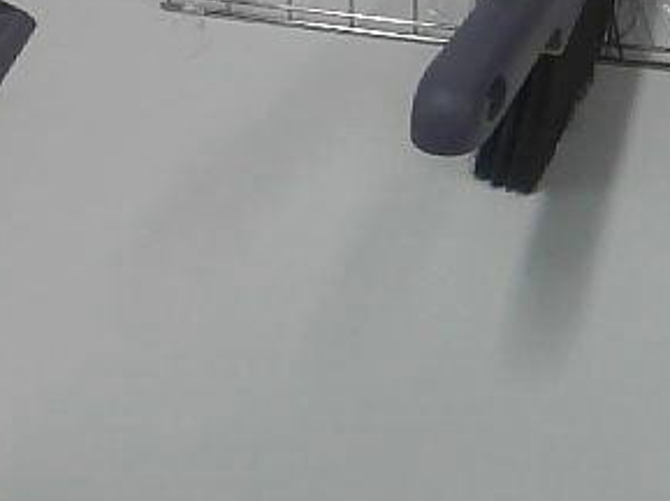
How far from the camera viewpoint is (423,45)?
652 mm

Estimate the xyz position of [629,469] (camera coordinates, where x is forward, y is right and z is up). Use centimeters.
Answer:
(43.3, 11.3, -8.4)

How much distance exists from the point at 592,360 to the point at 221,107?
247 mm

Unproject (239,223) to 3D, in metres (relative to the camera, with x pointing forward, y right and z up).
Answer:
(0.547, -0.044, 0.012)

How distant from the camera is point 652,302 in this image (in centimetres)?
49.8

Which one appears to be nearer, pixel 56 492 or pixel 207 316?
pixel 56 492

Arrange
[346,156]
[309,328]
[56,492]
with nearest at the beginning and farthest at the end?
1. [56,492]
2. [309,328]
3. [346,156]

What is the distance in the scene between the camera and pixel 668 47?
2.102ft

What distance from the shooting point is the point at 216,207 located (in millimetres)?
556

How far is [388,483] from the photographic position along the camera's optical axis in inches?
17.13

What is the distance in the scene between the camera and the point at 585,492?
42.6 centimetres

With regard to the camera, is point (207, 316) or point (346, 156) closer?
point (207, 316)

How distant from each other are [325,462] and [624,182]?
8.58 inches

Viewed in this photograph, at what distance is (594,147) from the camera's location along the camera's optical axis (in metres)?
0.579

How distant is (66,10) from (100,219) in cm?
18.4

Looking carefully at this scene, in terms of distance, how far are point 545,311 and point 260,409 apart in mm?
130

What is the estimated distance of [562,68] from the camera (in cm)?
55.3

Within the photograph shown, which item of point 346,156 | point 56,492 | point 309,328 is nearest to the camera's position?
point 56,492

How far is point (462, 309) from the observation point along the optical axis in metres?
0.499

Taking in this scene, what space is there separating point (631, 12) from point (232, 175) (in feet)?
0.855

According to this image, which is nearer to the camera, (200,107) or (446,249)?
(446,249)

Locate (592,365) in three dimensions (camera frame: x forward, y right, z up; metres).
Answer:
(0.473, 0.107, -0.048)

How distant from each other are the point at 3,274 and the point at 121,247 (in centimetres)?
5.1
